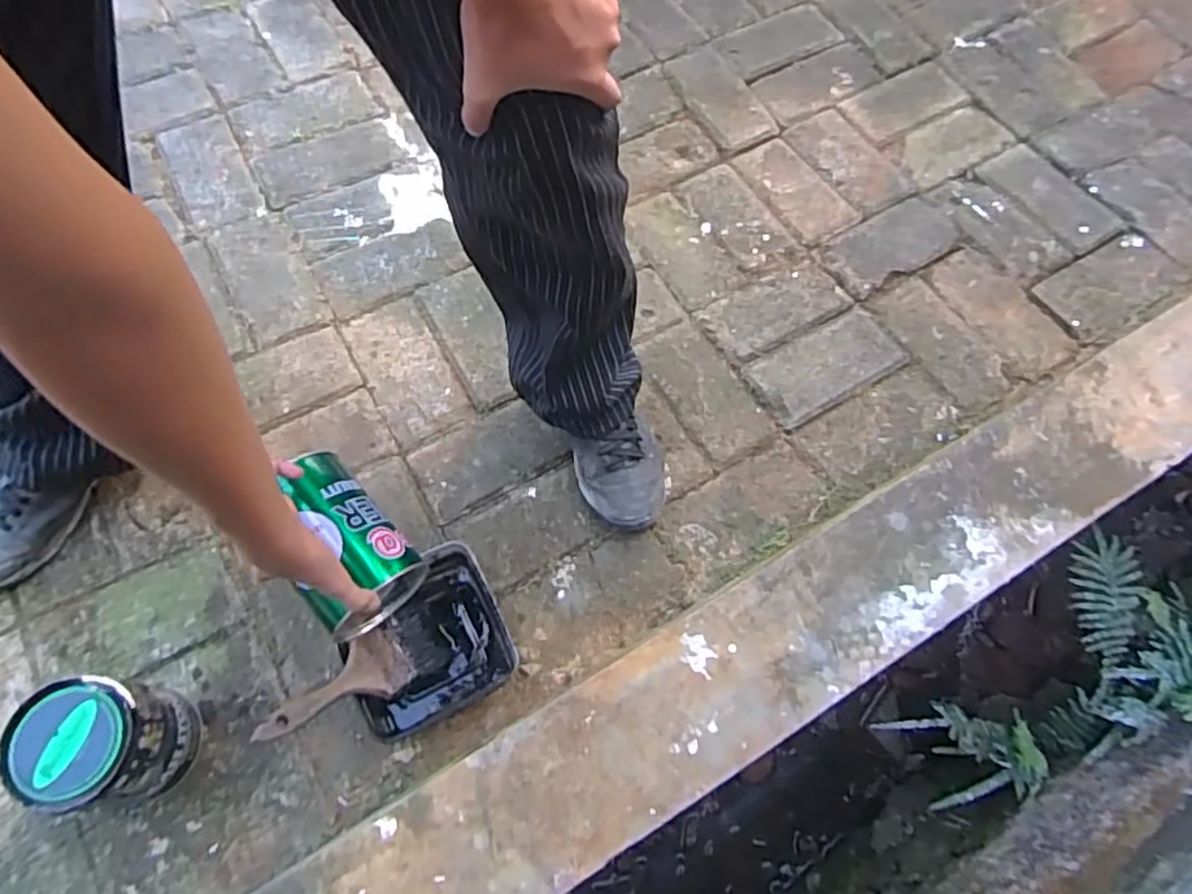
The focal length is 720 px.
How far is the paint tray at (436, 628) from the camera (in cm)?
76.7
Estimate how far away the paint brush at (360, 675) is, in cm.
69.1
